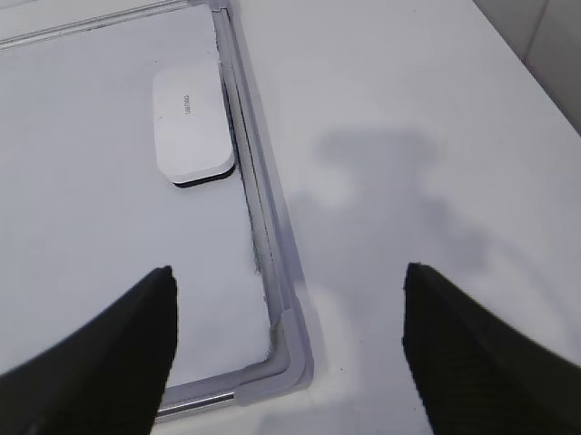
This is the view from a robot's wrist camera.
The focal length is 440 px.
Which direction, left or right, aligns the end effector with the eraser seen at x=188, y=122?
Left!
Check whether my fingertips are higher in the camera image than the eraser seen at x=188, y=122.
No.
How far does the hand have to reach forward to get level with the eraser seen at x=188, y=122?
Looks like 0.275 m.
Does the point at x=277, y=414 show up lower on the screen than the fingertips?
Yes.
